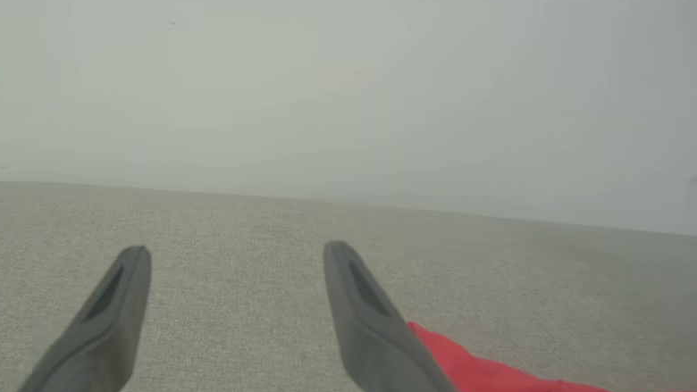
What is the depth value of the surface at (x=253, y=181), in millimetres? 684 mm.
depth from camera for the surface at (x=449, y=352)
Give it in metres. 0.311 m.
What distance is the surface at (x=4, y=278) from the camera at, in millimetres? 290 mm.
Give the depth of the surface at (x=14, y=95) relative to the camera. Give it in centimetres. 56.2 cm.
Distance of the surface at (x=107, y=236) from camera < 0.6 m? Yep.
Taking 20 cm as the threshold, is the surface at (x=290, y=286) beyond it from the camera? Yep.
